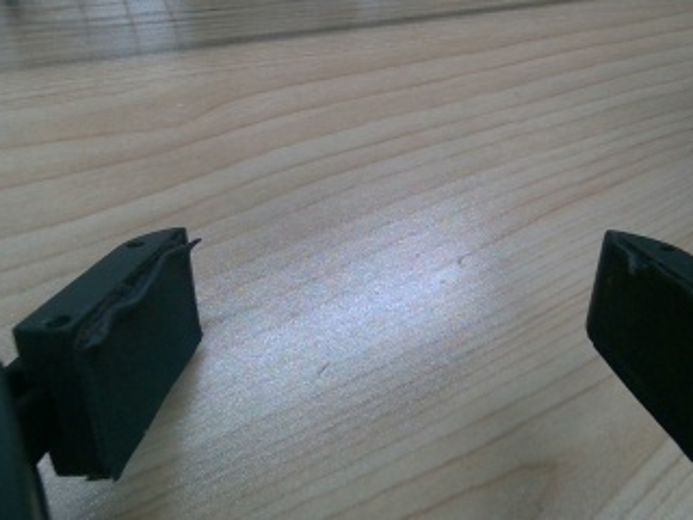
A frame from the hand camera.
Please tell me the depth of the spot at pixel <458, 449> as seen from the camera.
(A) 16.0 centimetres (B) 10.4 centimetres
(B) 10.4 centimetres
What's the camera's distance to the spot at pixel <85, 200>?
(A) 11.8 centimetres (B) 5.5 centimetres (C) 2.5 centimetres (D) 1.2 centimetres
(A) 11.8 centimetres
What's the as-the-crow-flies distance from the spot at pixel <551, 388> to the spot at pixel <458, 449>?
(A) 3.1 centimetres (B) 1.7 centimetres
(A) 3.1 centimetres
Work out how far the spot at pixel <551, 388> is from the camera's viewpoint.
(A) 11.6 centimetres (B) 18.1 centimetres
(A) 11.6 centimetres
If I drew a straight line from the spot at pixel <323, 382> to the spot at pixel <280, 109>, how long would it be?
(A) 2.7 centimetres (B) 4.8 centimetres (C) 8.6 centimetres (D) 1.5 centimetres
(C) 8.6 centimetres
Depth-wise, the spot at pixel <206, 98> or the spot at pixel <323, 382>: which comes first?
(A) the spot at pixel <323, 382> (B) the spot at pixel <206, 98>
(A) the spot at pixel <323, 382>
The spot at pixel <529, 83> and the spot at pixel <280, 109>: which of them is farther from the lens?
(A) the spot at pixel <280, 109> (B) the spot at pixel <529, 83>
(B) the spot at pixel <529, 83>
